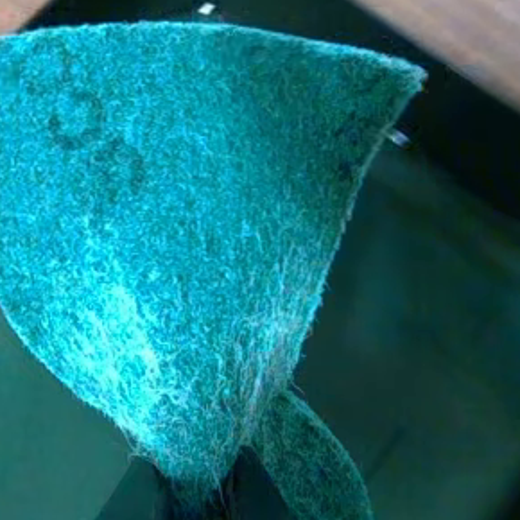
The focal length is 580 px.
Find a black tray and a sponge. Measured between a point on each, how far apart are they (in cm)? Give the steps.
Black tray: at (511, 198), depth ≈ 16.7 cm
Sponge: at (169, 140), depth ≈ 7.8 cm
Difference across the image ≈ 9.5 cm
Depth difference = 16.7 - 7.8 = 8.9 cm
Straight-line distance = sqrt(difference across the image^2 + depth difference^2) = sqrt(9.5^2 + 8.9^2) = 13.0 cm
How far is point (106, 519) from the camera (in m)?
0.068
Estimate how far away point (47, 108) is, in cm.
8.0
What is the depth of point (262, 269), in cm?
7.8
